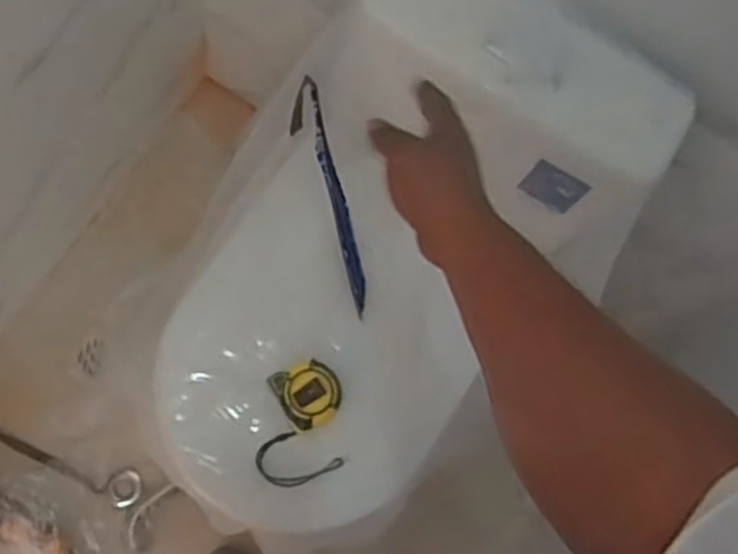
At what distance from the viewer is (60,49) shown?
3.142 ft

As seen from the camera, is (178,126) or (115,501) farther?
(178,126)

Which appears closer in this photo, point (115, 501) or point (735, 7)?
point (735, 7)

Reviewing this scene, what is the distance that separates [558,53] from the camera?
0.826 meters

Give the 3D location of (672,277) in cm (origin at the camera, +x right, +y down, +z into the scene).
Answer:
(41.7, -0.2, 117.7)

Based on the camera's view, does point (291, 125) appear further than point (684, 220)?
No

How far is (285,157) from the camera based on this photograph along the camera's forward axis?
3.133ft

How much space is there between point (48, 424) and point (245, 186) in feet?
2.049

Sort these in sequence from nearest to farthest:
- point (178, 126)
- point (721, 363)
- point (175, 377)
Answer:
point (175, 377)
point (721, 363)
point (178, 126)

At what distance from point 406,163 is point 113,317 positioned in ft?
3.004

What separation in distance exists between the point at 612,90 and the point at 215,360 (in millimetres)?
513

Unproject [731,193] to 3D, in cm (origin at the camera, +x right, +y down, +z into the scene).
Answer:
(42.5, -10.1, 100.4)

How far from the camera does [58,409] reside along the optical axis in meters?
1.303

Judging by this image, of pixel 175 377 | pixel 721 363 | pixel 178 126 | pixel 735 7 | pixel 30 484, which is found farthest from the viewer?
pixel 178 126

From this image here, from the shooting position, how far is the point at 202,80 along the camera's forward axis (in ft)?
5.026

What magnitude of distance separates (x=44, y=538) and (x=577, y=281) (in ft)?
2.848

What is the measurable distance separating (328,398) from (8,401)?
0.670 m

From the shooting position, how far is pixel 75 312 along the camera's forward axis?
4.348ft

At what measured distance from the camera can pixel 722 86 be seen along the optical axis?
881 millimetres

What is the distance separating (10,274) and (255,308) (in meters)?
0.502

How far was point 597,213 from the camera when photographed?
2.964 feet

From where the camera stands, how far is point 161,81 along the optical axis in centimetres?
130.0

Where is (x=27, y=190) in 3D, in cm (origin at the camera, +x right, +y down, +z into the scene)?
(-49.2, -12.4, 110.9)
